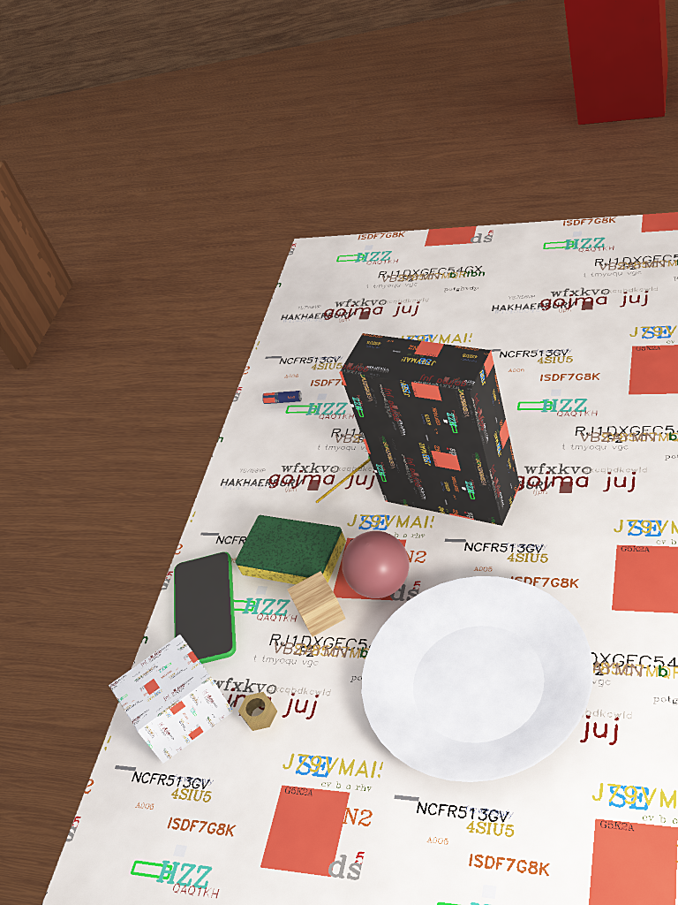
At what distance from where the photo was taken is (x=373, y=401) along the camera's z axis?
115.4 centimetres

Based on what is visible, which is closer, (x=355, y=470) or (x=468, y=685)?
(x=468, y=685)

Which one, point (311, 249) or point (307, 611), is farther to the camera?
point (311, 249)

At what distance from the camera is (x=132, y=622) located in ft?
7.026

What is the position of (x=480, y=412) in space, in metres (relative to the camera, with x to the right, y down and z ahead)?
(0.141, -0.040, 1.109)

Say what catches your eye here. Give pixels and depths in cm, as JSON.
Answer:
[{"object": "block", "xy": [316, 604], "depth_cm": 116.9}, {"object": "box", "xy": [170, 698], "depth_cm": 110.3}]

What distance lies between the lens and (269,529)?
127.5 cm

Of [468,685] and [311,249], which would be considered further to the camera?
[311,249]

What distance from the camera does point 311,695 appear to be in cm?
114.5

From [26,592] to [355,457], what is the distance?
1157mm

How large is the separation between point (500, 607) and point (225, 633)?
0.301 m

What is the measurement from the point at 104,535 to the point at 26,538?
0.611ft

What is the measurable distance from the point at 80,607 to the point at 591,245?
4.094 feet

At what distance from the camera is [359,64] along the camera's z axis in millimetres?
3354

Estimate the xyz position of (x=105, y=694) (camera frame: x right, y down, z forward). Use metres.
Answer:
(-0.429, 0.444, 2.046)

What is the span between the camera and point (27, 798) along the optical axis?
1940mm

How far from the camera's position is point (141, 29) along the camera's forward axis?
353.7cm

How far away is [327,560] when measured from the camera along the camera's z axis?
1227mm
